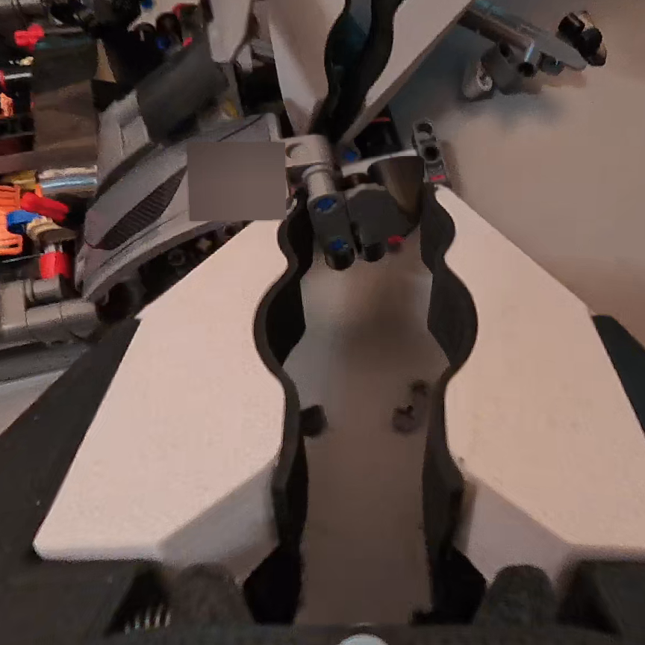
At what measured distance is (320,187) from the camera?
120 mm

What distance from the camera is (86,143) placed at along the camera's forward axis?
15.8 cm

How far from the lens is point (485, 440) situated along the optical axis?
7.5 cm

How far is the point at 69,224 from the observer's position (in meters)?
0.164

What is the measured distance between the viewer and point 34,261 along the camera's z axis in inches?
7.00

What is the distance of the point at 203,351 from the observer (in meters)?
0.089

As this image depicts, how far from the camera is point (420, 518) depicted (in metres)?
0.172

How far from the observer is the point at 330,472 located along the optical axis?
0.177 metres
